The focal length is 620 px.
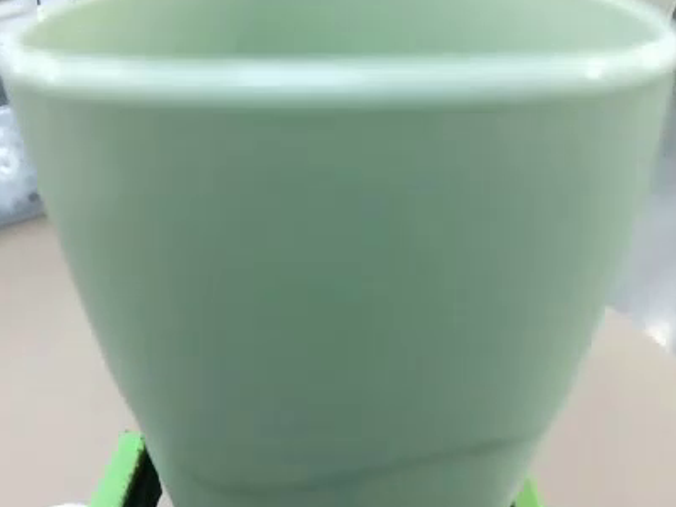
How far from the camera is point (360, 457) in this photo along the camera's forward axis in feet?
0.22

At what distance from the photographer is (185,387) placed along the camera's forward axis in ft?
0.22

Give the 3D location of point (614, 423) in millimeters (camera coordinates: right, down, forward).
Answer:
(102, 60, 204)

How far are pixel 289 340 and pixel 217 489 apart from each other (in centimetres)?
2.9

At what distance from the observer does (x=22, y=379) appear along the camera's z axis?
0.752 feet

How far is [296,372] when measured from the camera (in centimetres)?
6.3

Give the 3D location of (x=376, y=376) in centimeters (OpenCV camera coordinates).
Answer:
(0.4, 1.3, 6.4)

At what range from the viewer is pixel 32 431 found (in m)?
0.20

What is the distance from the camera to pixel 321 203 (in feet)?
0.16

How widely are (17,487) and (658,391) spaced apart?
0.783ft

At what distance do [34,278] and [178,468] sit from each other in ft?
0.84

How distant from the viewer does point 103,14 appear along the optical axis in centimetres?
8.8

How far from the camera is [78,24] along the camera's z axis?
83 millimetres

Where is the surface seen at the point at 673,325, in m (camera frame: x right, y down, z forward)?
(0.944, 0.193, 1.548)

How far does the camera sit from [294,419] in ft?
0.21

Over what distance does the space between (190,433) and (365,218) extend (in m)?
0.04
